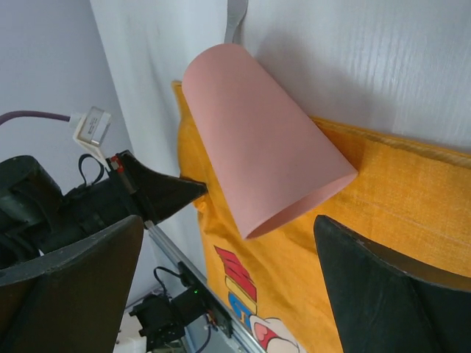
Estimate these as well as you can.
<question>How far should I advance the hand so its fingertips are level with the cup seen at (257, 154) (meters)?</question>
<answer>roughly 0.040 m</answer>
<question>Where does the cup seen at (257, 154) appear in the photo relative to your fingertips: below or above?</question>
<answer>above</answer>
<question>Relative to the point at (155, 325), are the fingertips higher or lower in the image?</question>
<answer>higher</answer>
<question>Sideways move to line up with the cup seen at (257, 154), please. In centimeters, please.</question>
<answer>right by 1.7 cm</answer>
